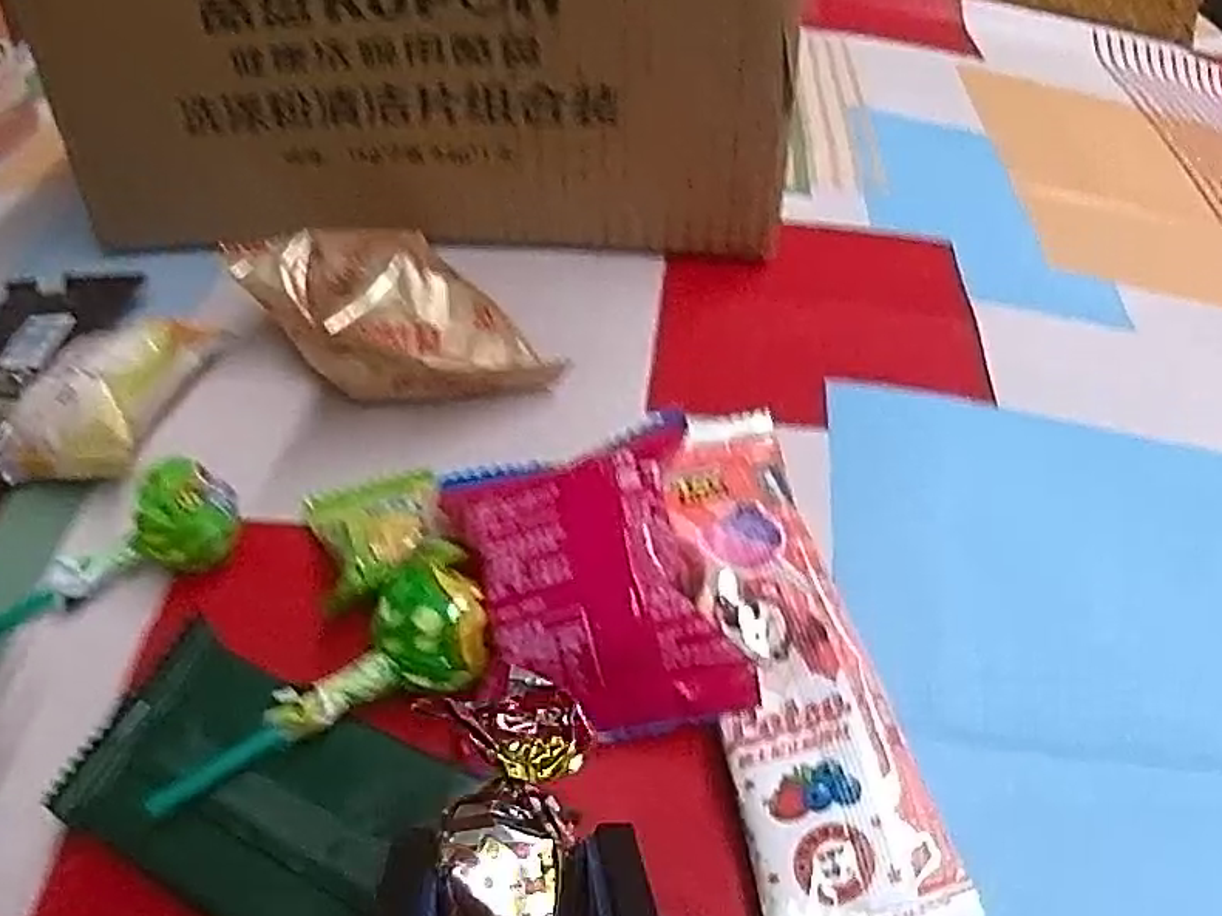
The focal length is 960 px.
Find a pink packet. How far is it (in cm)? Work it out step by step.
Pixel: (570, 547)
Edge pixels: (558, 467), (642, 731)
Size in the image = √((642 − 558)² + (731 − 467)²) = 277 px
Real size ≈ 5.5 cm
Depth = focal length × real size ÷ size in the image = 960 × 5.5 ÷ 277 = 19.1 cm
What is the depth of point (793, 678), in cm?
17.9
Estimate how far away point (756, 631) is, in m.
0.185
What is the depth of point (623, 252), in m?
0.284
